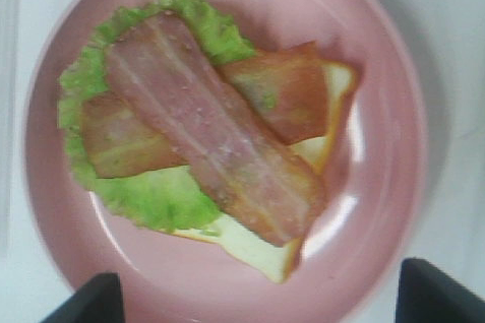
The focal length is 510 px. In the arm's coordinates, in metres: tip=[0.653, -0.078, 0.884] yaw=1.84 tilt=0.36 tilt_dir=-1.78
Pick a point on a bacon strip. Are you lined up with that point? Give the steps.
Bacon strip: pixel (257, 181)
Spot straight below the gripper: (327, 190)
Gap right in the picture: about -0.031 m
Gap up in the picture: about 0.002 m
Picture right, in the arm's axes = (cos(yaw), sin(yaw)) = (cos(1.84), sin(1.84)) = (-0.266, 0.964)
Picture up, in the arm's axes = (-sin(yaw), cos(yaw)) = (-0.964, -0.266)
Move = gap right * picture right + gap up * picture up = -0.031 * (-0.266, 0.964) + 0.002 * (-0.964, -0.266) = (0.006, -0.030) m
Goal = tip + move = (0.653, -0.078) + (0.006, -0.030) = (0.659, -0.108) m
Distance to move = sqrt(0.006^2 + (-0.030)^2) = 0.031 m
Lined up (within 0.02 m)? 0.031 >= 0.02, so no
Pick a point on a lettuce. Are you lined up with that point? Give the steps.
Lettuce: pixel (163, 199)
Spot straight below the gripper: (327, 190)
Gap right in the picture: about -0.083 m
Gap up in the picture: about -0.012 m
Picture right, in the arm's axes = (cos(yaw), sin(yaw)) = (cos(1.84), sin(1.84)) = (-0.266, 0.964)
Picture up, in the arm's axes = (-sin(yaw), cos(yaw)) = (-0.964, -0.266)
Move = gap right * picture right + gap up * picture up = -0.083 * (-0.266, 0.964) + (-0.012) * (-0.964, -0.266) = (0.034, -0.077) m
Goal = tip + move = (0.653, -0.078) + (0.034, -0.077) = (0.687, -0.155) m
Distance to move = sqrt(0.034^2 + (-0.077)^2) = 0.084 m
Lined up (within 0.02 m)? 0.084 >= 0.02, so no
